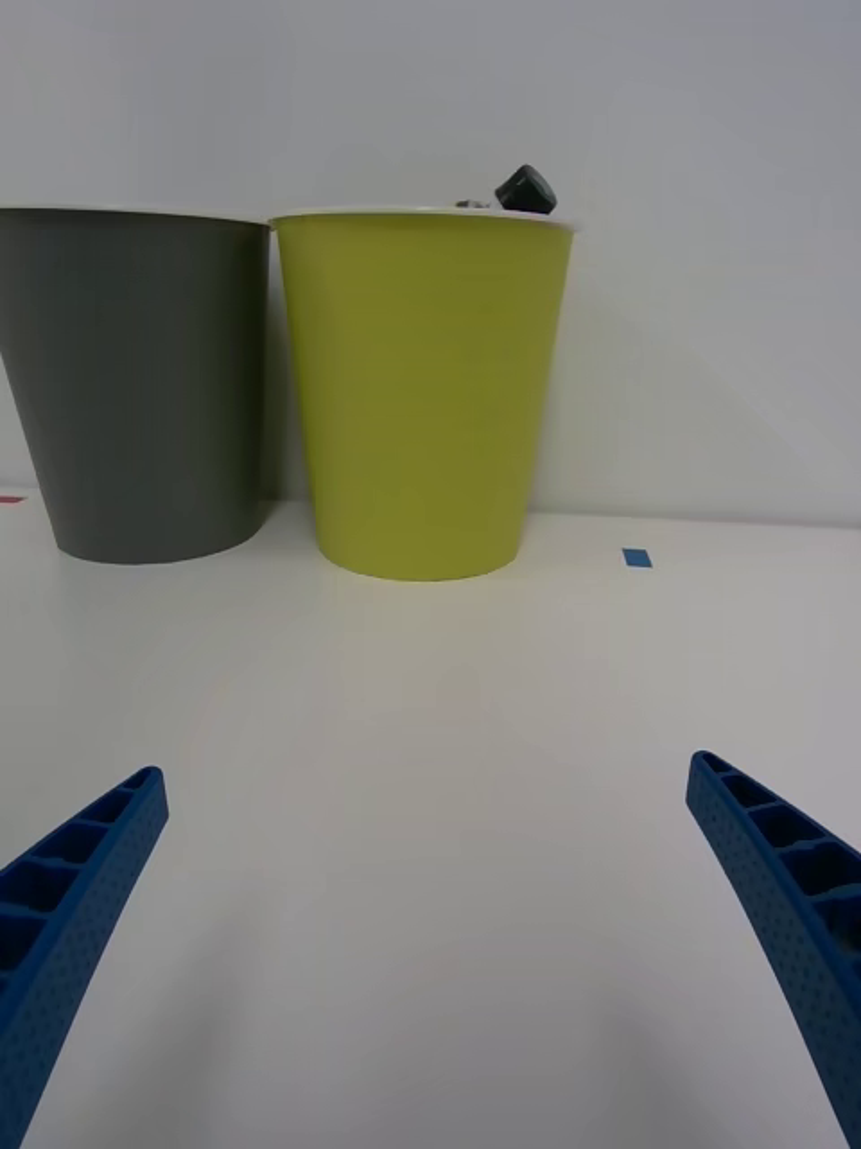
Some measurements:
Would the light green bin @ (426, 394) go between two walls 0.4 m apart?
yes

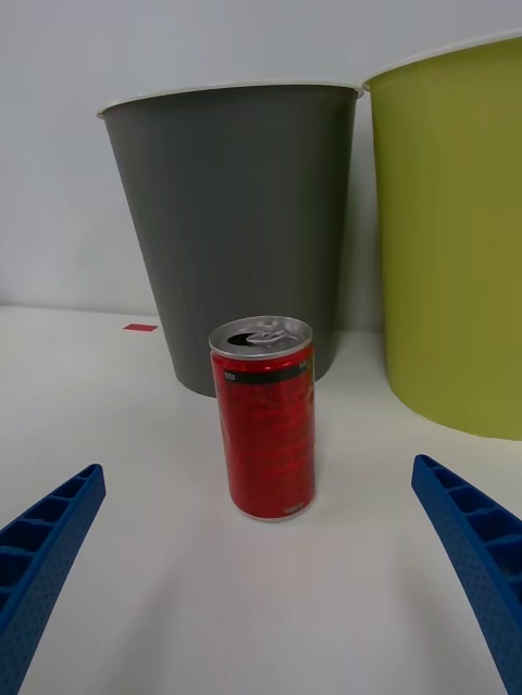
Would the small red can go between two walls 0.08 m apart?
yes

